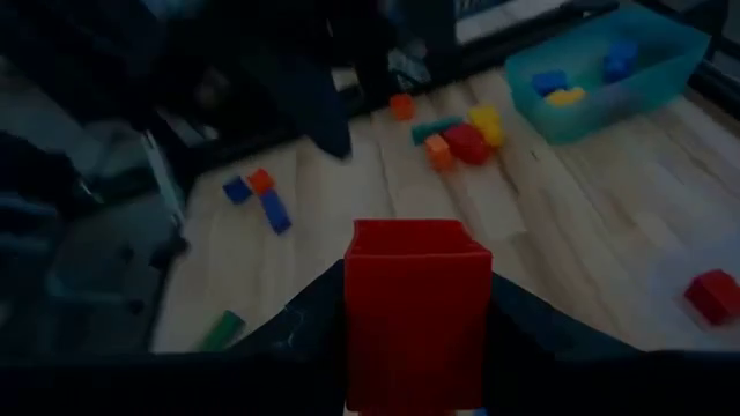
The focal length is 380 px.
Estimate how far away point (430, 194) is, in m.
0.473
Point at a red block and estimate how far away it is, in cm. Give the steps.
Position in the image: (416, 303)
Opposite edges: (346, 317), (486, 317)
Size in pixels = 486 − 346 = 140 px
True size ≈ 3.1 cm
Distance from the camera = focal length × true size / size in pixels = 380 × 3.1 / 140 = 8.4 cm
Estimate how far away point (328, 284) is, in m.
0.087
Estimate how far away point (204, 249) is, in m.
0.544
